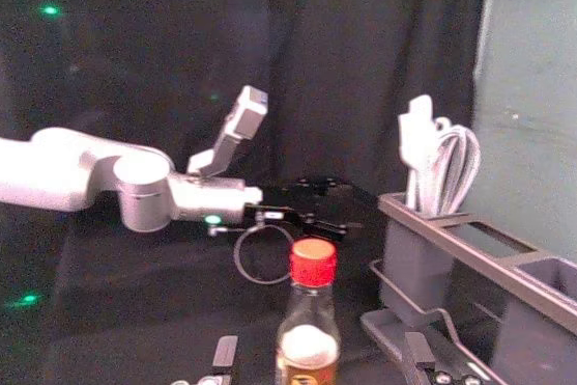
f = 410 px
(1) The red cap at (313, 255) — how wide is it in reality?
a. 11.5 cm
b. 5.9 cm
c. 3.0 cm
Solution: c
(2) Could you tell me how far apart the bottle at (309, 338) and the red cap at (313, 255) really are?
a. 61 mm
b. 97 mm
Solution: a
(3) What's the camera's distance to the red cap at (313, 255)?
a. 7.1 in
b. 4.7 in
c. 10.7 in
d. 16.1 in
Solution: c
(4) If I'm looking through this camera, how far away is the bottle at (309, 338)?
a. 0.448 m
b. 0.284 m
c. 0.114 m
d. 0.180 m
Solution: b
